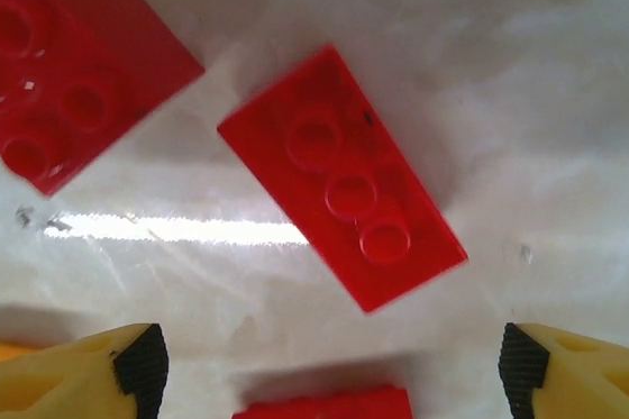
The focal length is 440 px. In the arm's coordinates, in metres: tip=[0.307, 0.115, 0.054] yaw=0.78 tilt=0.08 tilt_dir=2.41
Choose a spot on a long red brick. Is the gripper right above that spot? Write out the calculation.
Long red brick: at (344, 191)
Going straight down, the gripper lands at: (335, 283)
Error right in the picture ≈ 0.002 m
Error up in the picture ≈ 0.026 m
Picture right, in the arm's axes = (cos(yaw), sin(yaw)) = (cos(0.78), sin(0.78)) = (0.711, 0.703)
Picture up, in the arm's axes = (-sin(yaw), cos(yaw)) = (-0.703, 0.711)
Move = error right × picture right + error up × picture up = 0.002 × (0.711, 0.703) + 0.026 × (-0.703, 0.711) = (-0.017, 0.020) m
Target = tip + move = (0.307, 0.115) + (-0.017, 0.020) = (0.290, 0.135) m
Distance to move = √((-0.017)² + 0.020²) = 0.026 m
Lined up (within 0.02 m)? 0.026 ≥ 0.02, so no
